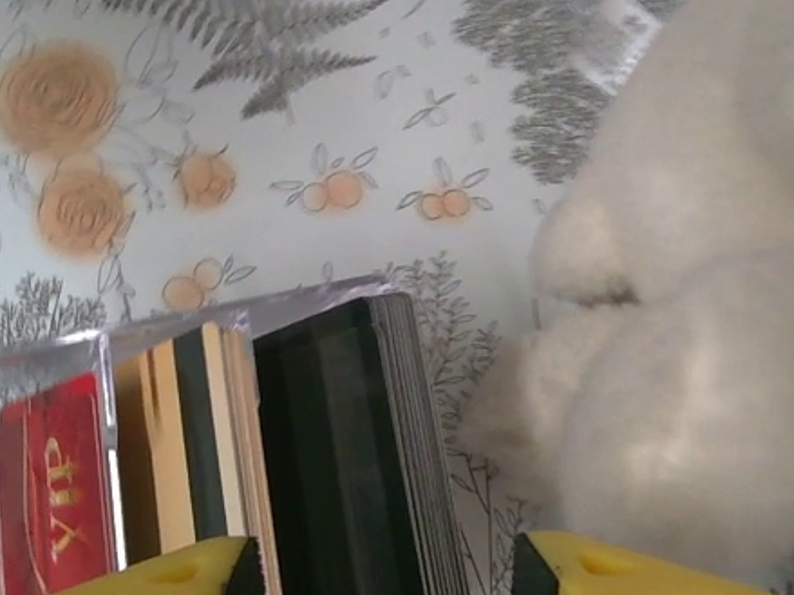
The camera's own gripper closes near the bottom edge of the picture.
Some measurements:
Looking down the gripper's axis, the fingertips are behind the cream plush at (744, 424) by 2.0 cm.
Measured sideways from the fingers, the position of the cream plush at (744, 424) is 5.5 cm right.
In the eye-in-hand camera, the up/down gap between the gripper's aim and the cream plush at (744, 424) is 0.9 cm up.
